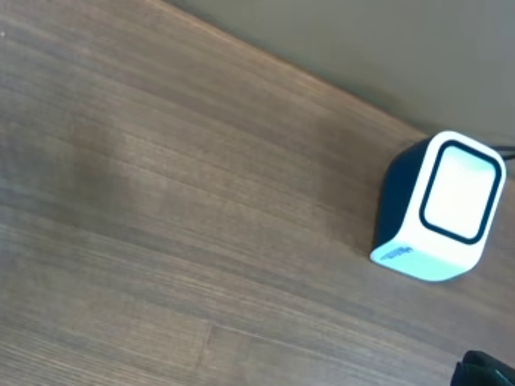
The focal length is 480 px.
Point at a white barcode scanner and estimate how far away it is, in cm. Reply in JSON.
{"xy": [444, 181], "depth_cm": 42.6}
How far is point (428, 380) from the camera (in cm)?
45.5
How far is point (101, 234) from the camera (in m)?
0.395
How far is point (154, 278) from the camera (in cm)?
39.9
